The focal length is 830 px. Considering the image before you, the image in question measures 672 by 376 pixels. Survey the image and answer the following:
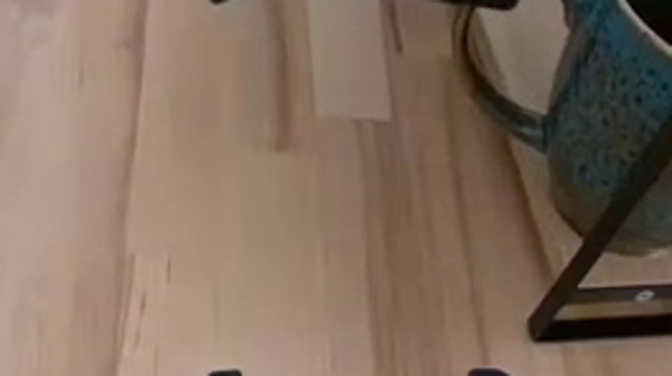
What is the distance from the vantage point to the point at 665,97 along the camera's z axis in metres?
0.282

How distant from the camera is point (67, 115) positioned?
1.379ft

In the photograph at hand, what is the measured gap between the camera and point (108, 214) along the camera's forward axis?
0.387 m

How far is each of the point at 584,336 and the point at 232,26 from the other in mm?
256

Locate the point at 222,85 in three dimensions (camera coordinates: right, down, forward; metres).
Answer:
(-0.062, -0.055, 0.450)

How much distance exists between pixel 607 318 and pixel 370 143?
0.480 ft

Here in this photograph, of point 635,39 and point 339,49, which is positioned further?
point 339,49

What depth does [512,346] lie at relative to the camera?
1.225 ft

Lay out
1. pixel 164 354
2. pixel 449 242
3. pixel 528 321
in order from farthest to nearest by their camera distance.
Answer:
pixel 449 242 > pixel 528 321 > pixel 164 354

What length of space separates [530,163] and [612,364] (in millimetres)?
99

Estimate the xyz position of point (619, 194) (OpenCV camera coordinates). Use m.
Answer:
(0.102, 0.003, 0.305)

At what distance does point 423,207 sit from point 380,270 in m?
0.046

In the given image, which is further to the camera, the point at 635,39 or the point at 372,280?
the point at 372,280

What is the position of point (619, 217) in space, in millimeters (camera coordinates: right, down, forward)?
(103, 11, 307)

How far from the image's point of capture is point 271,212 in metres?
0.401

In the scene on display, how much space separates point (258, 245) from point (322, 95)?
106 mm

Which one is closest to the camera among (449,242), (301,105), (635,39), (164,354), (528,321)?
(635,39)

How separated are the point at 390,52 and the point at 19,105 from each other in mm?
207

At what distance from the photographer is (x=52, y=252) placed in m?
0.369

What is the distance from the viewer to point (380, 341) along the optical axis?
0.365 meters

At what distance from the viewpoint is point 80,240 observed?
37.6cm

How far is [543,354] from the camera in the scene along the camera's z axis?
37.4 centimetres

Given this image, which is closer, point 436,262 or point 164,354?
point 164,354
